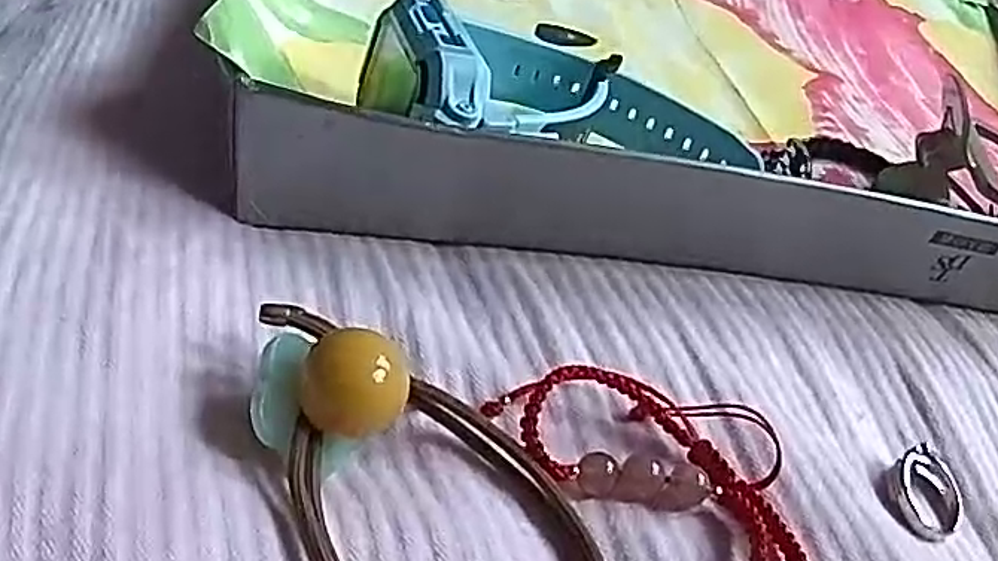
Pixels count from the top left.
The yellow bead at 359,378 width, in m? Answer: roughly 0.017 metres
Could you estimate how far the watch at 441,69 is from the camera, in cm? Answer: roughly 18.6 centimetres
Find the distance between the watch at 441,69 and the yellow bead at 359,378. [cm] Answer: roughly 8.1 centimetres
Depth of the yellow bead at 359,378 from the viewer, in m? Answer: roughly 0.143 metres
